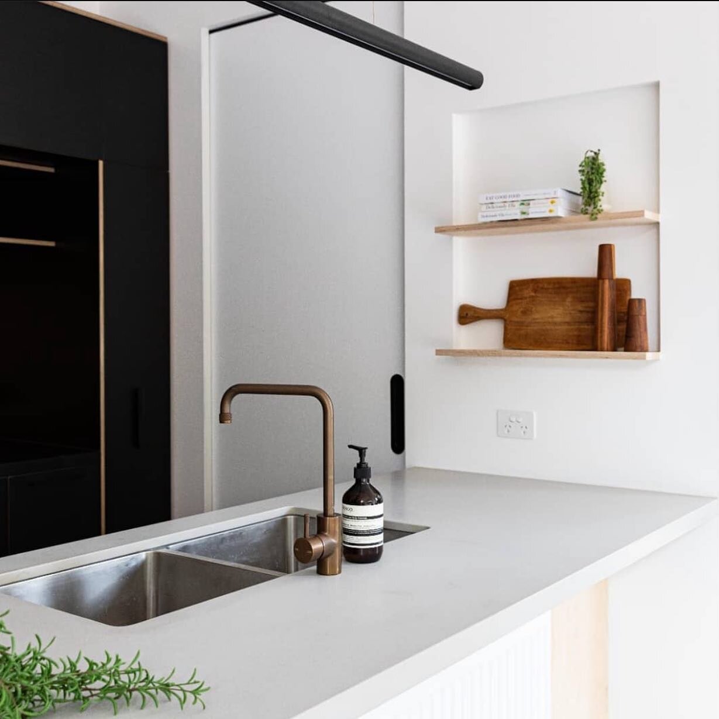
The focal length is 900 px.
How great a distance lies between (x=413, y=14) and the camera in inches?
111

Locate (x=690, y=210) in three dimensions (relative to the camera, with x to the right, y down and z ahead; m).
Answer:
(0.86, -0.38, 2.32)

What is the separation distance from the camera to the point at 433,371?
2.81 meters

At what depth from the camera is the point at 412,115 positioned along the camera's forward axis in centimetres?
282

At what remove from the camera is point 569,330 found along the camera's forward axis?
2.53 m

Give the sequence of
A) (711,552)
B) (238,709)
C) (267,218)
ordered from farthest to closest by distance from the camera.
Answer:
(267,218) → (711,552) → (238,709)

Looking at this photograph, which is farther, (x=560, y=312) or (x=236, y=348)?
(x=236, y=348)

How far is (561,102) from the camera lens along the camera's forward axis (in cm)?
255

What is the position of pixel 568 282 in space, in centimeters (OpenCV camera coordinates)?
(59, -22, 254)

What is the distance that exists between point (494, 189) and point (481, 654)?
4.76 ft

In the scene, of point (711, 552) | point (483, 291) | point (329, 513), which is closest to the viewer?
point (329, 513)

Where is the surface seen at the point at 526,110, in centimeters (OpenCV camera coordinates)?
(49, -73, 262)

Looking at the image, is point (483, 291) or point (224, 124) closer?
point (483, 291)

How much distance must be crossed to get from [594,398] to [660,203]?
21.9 inches

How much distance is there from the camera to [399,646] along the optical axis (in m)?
1.26

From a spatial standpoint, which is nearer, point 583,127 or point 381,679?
point 381,679

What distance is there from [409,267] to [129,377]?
1.19 m

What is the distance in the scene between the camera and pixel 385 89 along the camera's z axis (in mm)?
2941

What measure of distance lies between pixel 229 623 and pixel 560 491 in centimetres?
130

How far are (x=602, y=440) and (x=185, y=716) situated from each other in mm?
1712

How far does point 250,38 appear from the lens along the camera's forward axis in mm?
3330

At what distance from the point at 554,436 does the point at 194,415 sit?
58.2 inches

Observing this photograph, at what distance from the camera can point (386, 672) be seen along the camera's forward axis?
3.85ft
